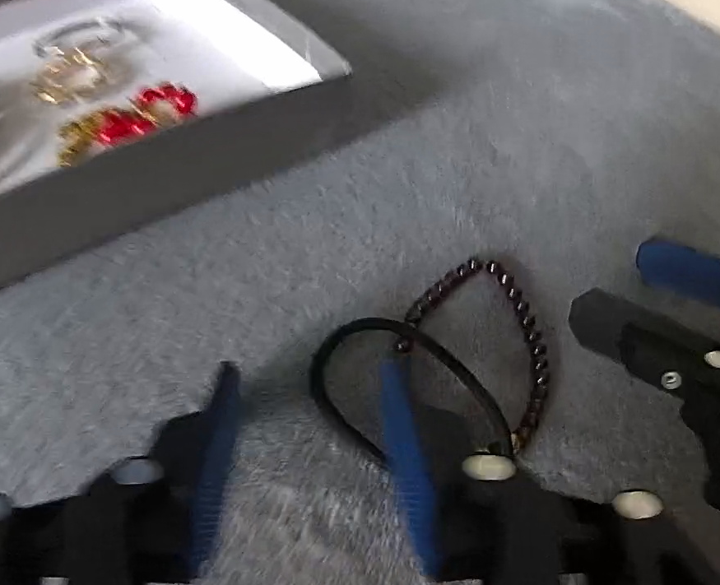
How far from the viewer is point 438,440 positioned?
0.293ft

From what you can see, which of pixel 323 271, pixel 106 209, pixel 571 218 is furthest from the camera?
pixel 571 218

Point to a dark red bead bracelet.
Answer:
(521, 306)

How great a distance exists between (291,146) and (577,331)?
4.63 inches

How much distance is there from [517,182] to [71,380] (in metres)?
0.187

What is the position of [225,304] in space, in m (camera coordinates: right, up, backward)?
(-0.040, -0.004, -0.148)

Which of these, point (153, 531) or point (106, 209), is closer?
point (153, 531)

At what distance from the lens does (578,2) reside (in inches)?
15.76

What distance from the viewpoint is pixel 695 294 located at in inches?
6.42

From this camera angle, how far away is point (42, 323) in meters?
0.130

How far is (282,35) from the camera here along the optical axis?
0.647ft

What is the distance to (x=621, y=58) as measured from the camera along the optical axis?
336 millimetres

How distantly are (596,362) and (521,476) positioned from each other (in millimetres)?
98

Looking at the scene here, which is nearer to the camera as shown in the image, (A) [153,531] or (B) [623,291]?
(A) [153,531]

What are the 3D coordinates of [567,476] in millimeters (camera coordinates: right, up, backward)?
(61, -54, -133)

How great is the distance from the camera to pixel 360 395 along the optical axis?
0.139m

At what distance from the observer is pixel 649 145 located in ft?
0.846

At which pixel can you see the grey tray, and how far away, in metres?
(149, 192), 0.148 metres

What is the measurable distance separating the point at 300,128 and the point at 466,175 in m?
0.074
